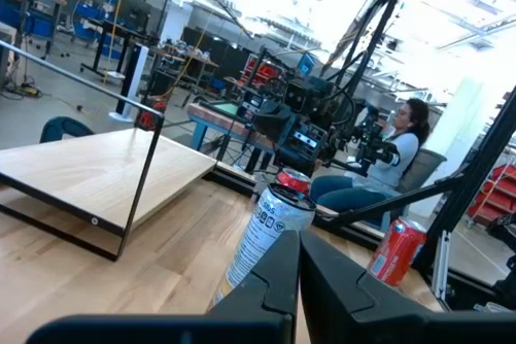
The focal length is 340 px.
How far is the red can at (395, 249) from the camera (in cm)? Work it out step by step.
Actual span ~ 5.8 cm
Opposite edges: (382, 242), (411, 259)
Span in pixels = sqrt((411 - 382)**2 + (259 - 242)**2) = 34 px
Distance = focal length * actual span / span in pixels = 340 * 5.8 / 34 = 58.0 cm
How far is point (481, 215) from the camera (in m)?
4.10
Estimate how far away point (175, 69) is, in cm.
418.7
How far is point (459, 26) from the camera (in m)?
3.86
